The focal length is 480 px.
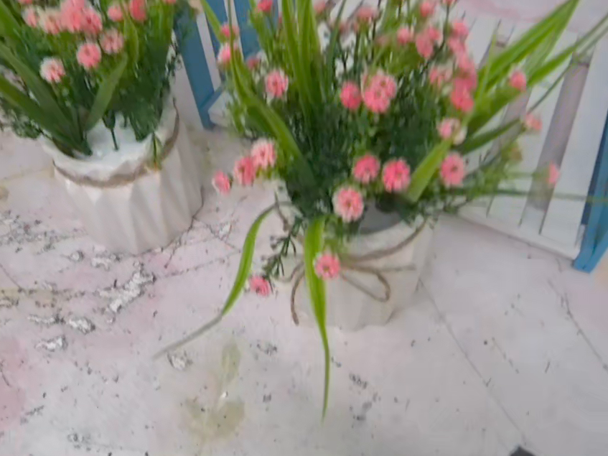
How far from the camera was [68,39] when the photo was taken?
0.205 m

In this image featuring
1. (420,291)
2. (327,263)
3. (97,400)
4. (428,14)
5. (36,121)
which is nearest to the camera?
(327,263)

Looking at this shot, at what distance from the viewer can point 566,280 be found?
31.5 cm

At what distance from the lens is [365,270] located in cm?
24.4

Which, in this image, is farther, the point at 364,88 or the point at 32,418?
the point at 32,418

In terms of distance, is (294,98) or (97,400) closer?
(294,98)

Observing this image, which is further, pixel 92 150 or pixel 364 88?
pixel 92 150

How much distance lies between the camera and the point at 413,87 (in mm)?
214

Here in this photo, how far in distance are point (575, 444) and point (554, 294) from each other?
0.082 metres

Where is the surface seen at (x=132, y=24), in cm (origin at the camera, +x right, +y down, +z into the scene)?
(-8.1, -9.0, 21.7)

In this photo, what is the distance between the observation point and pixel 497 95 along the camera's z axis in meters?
0.202

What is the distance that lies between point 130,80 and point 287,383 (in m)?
0.177

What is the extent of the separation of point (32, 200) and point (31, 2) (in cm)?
18.5

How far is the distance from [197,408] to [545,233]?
0.233 m

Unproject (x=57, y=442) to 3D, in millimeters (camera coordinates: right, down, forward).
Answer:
(-138, 111, 261)

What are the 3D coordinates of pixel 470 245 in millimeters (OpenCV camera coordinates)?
(108, 10, 331)

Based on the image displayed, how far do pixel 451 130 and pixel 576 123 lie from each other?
0.227 meters

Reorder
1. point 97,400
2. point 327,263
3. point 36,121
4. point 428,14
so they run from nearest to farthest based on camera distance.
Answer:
point 327,263 → point 428,14 → point 36,121 → point 97,400

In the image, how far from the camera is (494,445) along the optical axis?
260mm

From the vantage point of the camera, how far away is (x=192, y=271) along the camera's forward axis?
32.5cm

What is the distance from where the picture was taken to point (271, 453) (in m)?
0.258

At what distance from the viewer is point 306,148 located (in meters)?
0.223

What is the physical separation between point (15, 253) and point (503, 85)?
1.081 ft
